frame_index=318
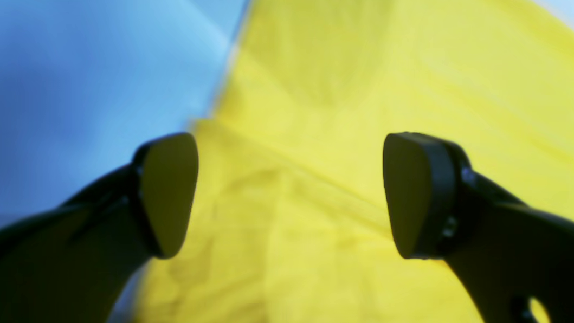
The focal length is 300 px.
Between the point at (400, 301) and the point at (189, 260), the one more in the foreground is the point at (189, 260).
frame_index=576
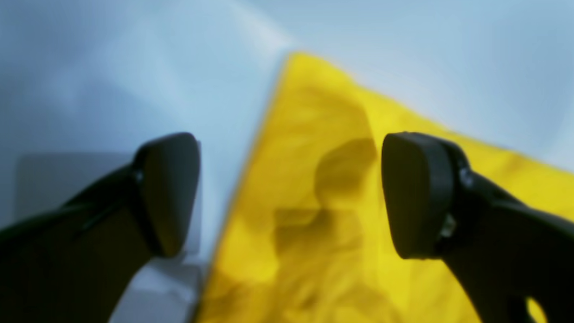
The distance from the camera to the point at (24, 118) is 140 millimeters.
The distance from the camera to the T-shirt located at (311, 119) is 148 millimeters.
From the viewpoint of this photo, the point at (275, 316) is 142 millimeters away.
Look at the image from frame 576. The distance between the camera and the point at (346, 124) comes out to 148 millimeters.
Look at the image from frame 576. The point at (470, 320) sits 148 millimeters from the camera.
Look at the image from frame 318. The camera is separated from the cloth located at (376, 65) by 249 millimeters.
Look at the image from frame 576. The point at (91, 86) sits 143 millimeters from the camera.
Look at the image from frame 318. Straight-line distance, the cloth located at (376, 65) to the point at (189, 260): 208 millimeters.
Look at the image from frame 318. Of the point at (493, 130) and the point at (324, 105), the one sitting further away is the point at (493, 130).
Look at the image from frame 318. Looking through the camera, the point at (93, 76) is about 184 millimeters away.
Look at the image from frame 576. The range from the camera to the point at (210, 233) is 144 millimeters.
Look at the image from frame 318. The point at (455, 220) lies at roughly 72 millimeters from the camera.
